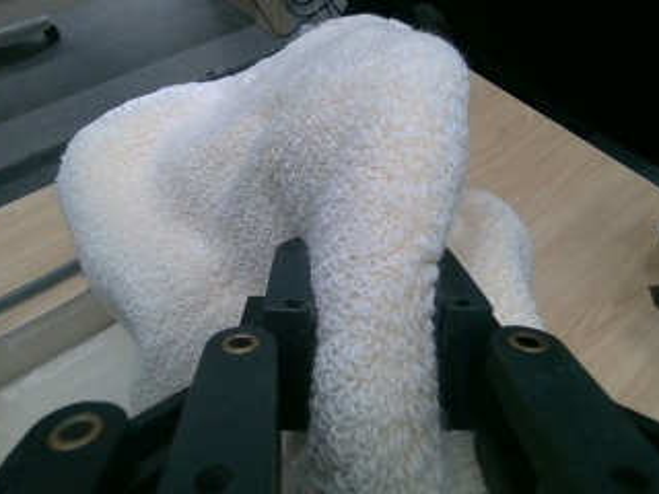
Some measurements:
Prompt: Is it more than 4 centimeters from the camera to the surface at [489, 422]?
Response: Yes

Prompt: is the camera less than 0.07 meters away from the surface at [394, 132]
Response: No

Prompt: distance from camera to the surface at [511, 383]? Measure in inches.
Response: 2.5

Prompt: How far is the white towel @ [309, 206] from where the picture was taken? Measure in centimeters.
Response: 10.3

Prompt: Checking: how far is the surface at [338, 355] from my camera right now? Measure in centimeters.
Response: 8.0

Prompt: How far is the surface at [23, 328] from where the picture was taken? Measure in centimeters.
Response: 32.8

